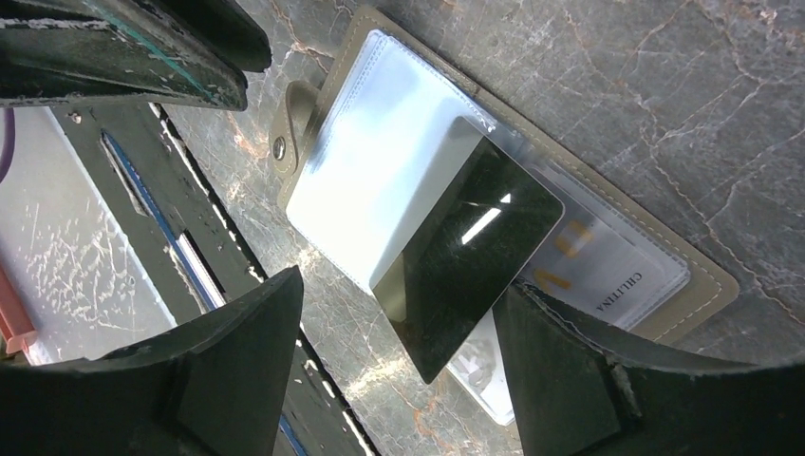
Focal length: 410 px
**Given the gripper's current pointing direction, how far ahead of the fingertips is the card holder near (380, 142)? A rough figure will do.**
5cm or so.

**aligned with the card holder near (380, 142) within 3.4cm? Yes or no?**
yes

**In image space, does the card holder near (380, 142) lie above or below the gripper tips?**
The card holder near (380, 142) appears above the gripper tips in the image.

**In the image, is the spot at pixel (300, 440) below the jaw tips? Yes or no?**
Yes.

